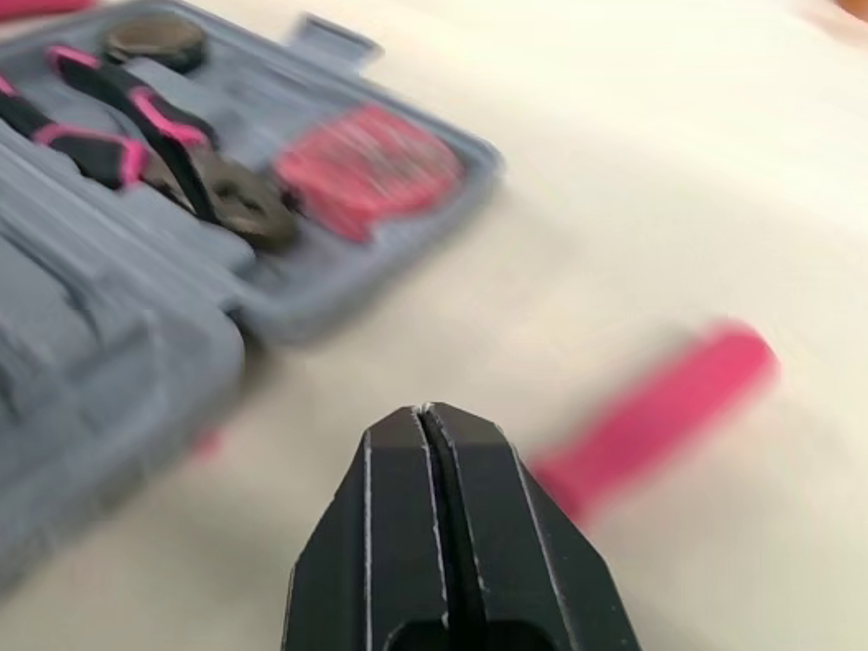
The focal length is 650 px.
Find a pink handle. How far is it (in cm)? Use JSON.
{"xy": [672, 406], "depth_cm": 16.4}
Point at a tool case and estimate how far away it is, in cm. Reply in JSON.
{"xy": [71, 315], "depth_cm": 17.0}
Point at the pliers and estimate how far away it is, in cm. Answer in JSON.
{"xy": [437, 528], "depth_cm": 6.5}
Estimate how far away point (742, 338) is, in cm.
18.1
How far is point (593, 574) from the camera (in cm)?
6.3
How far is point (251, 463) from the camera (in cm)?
16.7
